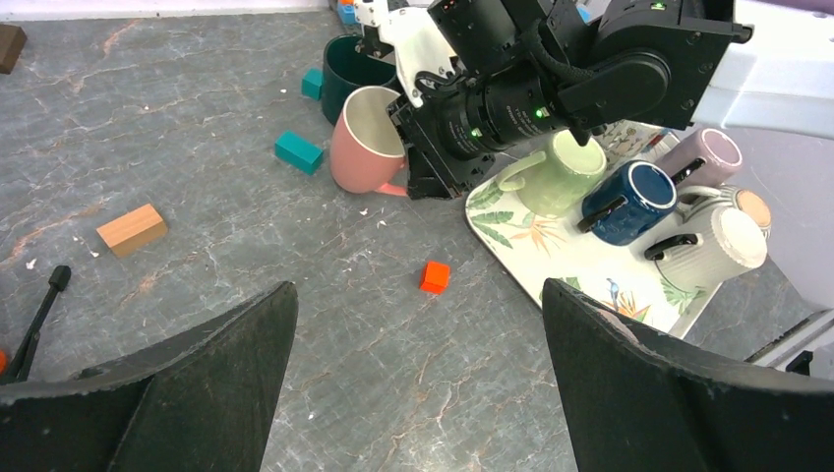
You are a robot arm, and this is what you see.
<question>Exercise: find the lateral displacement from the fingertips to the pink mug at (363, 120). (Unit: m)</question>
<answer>left: 0.061 m</answer>
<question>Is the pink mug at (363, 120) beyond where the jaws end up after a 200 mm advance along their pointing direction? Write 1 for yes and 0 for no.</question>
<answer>1</answer>
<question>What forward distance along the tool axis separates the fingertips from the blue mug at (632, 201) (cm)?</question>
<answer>27.8 cm</answer>
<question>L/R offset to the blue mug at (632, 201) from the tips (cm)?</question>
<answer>right: 25.8 cm</answer>
